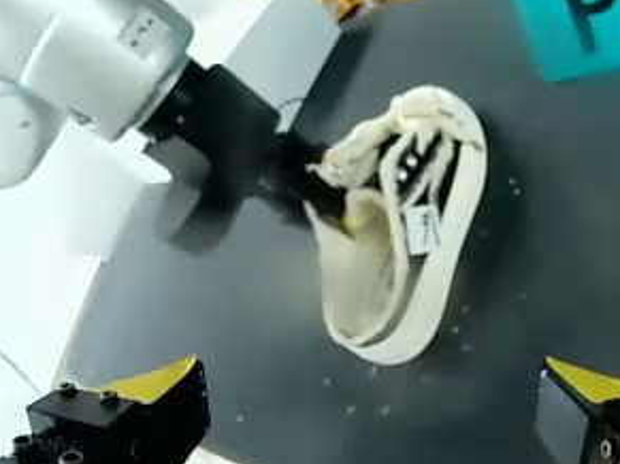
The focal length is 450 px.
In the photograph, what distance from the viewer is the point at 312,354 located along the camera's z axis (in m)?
0.389

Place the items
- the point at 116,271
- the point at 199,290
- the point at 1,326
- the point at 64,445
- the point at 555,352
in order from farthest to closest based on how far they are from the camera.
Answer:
the point at 1,326 > the point at 116,271 > the point at 199,290 > the point at 555,352 > the point at 64,445

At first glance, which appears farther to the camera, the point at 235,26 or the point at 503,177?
the point at 235,26

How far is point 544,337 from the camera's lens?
267 millimetres

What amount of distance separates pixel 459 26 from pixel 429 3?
0.376ft

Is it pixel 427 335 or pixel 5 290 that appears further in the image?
pixel 5 290

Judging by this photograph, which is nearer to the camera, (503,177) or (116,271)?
(503,177)

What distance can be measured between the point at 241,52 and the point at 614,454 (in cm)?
59.6

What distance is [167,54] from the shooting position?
0.791 ft

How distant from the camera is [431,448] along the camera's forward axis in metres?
0.277

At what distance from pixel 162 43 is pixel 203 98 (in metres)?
0.047

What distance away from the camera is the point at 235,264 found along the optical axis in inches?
21.02

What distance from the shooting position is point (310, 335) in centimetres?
40.2

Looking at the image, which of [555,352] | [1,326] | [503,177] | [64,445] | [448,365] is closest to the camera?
[64,445]

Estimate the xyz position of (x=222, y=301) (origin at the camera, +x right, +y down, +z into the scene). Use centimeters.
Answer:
(-10.2, 8.0, 51.5)

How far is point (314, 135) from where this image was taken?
58.3 centimetres

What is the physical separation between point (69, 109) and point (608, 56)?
43.7 centimetres

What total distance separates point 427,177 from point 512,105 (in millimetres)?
143

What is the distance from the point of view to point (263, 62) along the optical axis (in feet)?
1.952

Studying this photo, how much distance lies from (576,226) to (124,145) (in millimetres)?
709

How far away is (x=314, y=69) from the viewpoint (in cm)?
67.3

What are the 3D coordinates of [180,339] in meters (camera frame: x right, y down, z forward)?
(-0.162, 0.131, 0.528)

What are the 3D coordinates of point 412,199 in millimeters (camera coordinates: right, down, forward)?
(77, -25, 335)
